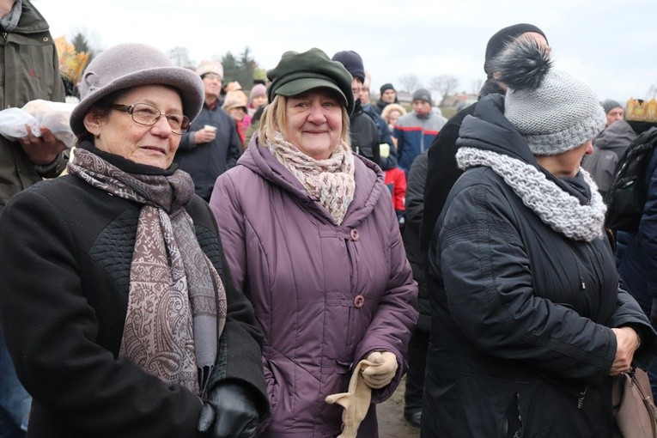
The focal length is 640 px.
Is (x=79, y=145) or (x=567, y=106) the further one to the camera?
(x=567, y=106)

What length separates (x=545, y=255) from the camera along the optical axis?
229 centimetres

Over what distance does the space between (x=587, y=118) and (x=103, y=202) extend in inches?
69.9

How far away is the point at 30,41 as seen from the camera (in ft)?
9.82

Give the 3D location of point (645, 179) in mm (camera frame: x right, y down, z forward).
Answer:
(1871, -236, 3785)

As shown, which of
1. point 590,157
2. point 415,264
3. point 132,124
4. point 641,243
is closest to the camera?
point 132,124

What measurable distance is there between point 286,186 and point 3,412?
68.5 inches

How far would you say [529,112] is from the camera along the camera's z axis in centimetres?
246

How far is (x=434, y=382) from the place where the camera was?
8.61 ft

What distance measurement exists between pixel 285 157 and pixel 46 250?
117cm

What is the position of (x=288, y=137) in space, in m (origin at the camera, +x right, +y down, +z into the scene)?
(-0.17, -0.34, 2.68)

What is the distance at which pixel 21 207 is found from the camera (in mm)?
1657

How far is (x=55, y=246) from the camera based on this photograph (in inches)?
64.2

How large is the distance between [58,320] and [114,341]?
19 centimetres

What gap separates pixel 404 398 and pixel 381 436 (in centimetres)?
42

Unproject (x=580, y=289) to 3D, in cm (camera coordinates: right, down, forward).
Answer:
(90, 25, 229)

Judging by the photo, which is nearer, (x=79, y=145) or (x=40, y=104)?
(x=79, y=145)

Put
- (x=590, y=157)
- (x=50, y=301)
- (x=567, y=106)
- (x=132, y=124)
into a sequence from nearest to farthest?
(x=50, y=301)
(x=132, y=124)
(x=567, y=106)
(x=590, y=157)

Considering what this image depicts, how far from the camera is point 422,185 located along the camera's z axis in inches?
171

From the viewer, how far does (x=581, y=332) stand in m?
2.23

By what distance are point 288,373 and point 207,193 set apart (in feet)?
12.3

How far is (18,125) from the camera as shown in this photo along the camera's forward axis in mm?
2699

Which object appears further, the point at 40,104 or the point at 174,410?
the point at 40,104
